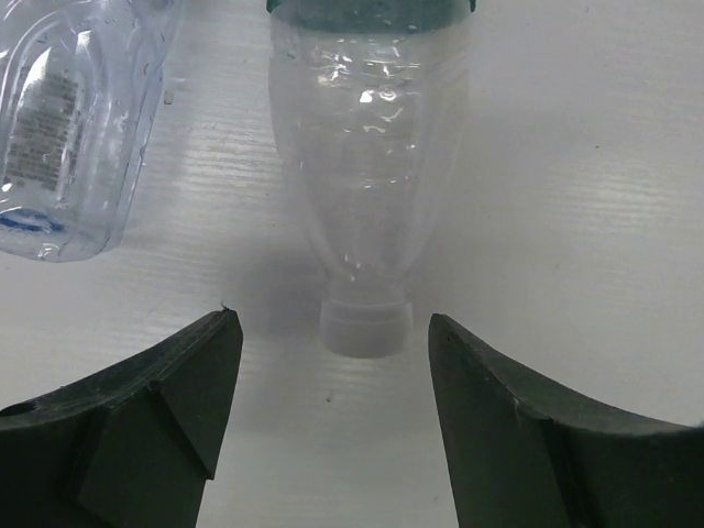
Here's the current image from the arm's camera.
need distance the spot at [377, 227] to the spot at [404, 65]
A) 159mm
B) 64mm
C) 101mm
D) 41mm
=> B
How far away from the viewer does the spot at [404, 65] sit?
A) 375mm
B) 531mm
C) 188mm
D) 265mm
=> C
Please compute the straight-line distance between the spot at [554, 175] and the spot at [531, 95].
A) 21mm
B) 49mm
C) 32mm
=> C
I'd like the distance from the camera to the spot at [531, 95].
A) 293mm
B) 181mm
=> B
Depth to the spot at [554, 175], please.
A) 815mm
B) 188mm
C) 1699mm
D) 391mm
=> B
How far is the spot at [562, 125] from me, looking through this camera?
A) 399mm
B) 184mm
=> B
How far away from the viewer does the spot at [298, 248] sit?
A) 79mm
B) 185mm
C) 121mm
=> B
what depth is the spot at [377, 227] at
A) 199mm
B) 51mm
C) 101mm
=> A
